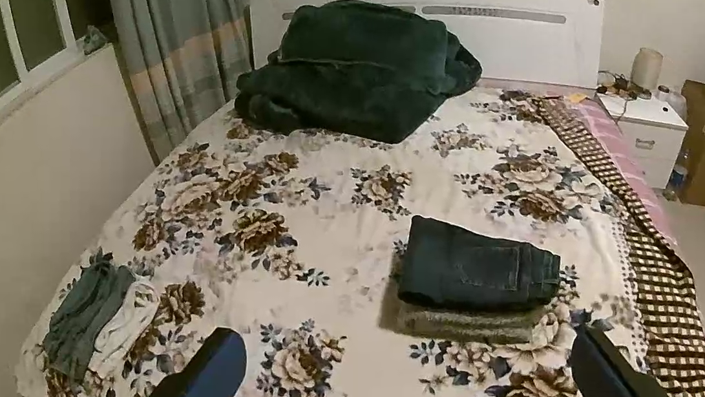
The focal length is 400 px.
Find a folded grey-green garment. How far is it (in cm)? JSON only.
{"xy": [468, 325], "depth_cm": 73.4}
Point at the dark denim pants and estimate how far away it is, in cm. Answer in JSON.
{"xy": [478, 266], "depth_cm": 75.5}
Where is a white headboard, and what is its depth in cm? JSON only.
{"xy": [532, 33], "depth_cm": 166.5}
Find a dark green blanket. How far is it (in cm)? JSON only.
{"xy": [352, 70], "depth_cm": 138.2}
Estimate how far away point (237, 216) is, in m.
1.050
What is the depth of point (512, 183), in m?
1.144
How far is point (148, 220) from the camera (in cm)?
103.9
